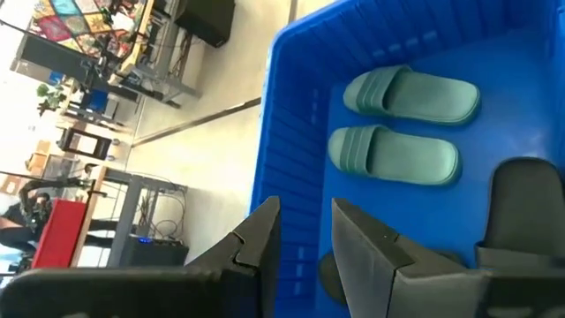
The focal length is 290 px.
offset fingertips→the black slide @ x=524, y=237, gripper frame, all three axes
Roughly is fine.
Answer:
Right 319 millimeters, down 175 millimeters, forward 234 millimeters.
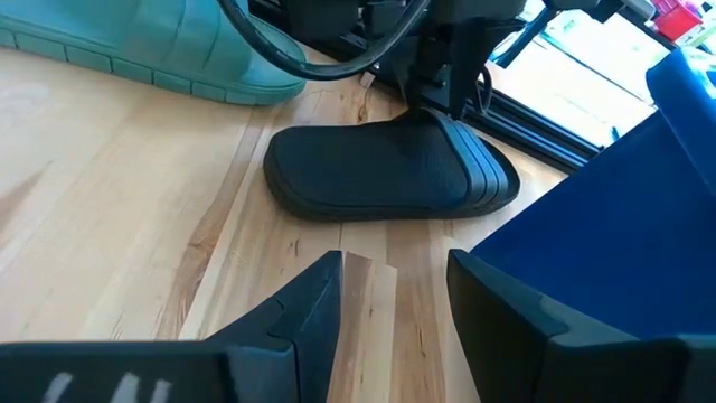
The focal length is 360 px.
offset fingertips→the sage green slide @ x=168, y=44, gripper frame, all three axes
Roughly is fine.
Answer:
Left 163 millimeters, up 74 millimeters, forward 214 millimeters.
